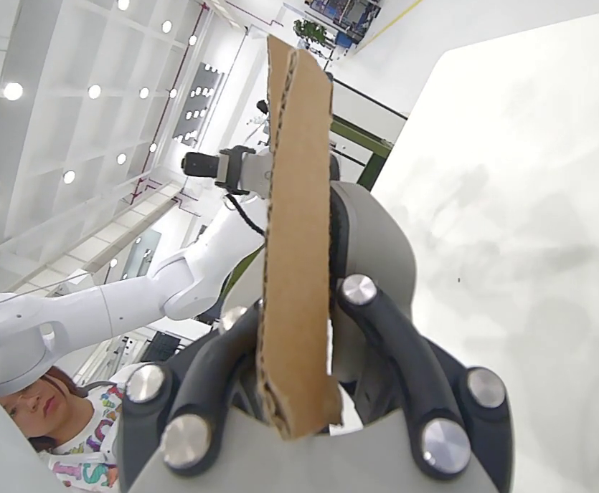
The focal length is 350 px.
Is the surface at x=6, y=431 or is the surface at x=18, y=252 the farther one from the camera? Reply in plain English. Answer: the surface at x=18, y=252
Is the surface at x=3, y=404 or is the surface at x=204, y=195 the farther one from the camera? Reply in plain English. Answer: the surface at x=204, y=195
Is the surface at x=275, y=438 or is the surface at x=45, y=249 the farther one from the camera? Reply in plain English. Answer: the surface at x=45, y=249
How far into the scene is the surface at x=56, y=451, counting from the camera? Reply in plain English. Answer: It's 81.0 cm away.
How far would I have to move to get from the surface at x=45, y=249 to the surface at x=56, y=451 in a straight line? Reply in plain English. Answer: Somewhere around 549.8 cm.
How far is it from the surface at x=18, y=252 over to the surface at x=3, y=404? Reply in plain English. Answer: It comes to 522.6 cm.
